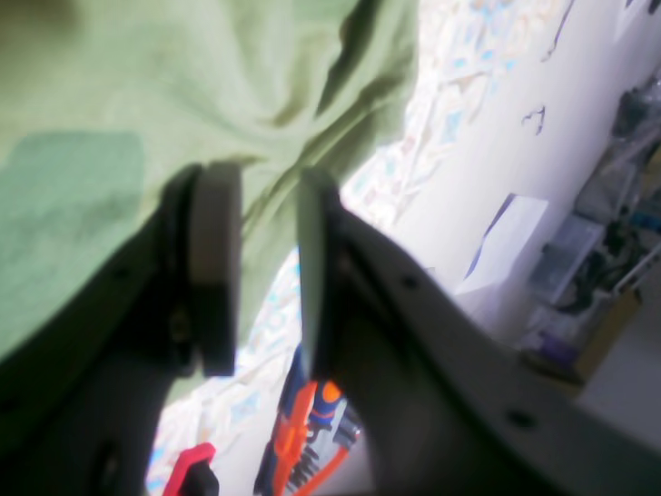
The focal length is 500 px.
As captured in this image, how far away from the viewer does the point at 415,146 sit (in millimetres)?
366

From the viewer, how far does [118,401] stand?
2.75 inches

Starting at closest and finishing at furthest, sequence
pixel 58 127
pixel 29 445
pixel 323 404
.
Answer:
pixel 29 445 < pixel 58 127 < pixel 323 404

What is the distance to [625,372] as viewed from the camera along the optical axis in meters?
1.694

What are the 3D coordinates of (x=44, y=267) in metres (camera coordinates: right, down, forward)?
(-0.105, 0.007, 0.171)

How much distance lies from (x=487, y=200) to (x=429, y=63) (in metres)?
0.271

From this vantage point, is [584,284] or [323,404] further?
[584,284]

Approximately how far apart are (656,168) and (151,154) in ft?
5.055

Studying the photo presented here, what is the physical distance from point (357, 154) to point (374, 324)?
21.5 centimetres

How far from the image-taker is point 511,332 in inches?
45.44

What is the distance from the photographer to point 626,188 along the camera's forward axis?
93.0 cm

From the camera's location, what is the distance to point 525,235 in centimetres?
78.2

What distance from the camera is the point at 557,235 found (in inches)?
38.12

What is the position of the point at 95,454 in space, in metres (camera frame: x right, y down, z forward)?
(-0.032, 0.028, 0.064)

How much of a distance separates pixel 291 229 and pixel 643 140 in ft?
2.769

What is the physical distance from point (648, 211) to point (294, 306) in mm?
1401

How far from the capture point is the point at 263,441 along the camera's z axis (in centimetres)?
41.9

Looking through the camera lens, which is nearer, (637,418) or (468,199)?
(468,199)

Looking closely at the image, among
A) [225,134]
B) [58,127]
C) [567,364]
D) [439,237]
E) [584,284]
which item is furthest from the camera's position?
[567,364]

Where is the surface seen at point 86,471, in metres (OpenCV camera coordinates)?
(-0.032, 0.029, 0.061)

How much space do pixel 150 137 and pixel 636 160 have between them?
3.150ft

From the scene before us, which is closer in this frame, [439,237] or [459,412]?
[459,412]

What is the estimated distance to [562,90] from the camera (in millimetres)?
570
